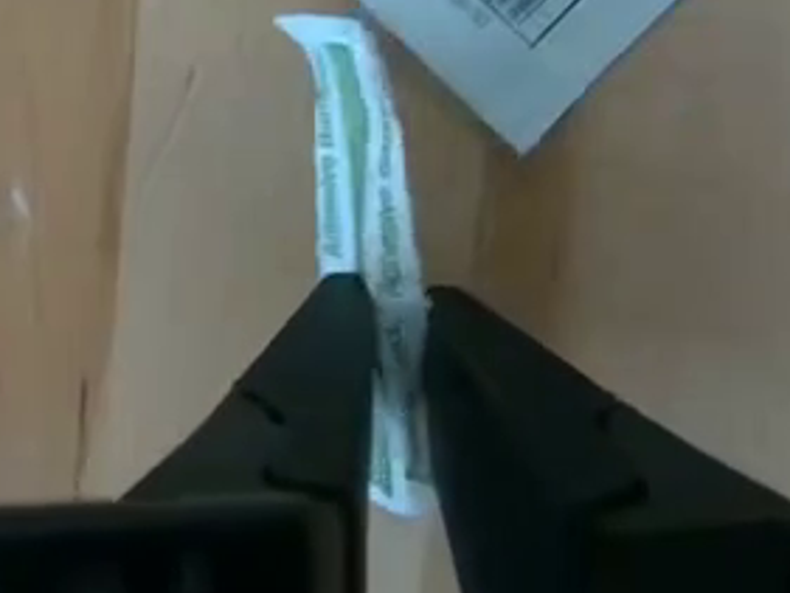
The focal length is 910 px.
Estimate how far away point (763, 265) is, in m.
0.111
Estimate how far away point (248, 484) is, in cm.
6.1
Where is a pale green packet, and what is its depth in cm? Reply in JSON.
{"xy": [361, 158], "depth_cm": 10.8}
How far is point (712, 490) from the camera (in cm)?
6.1
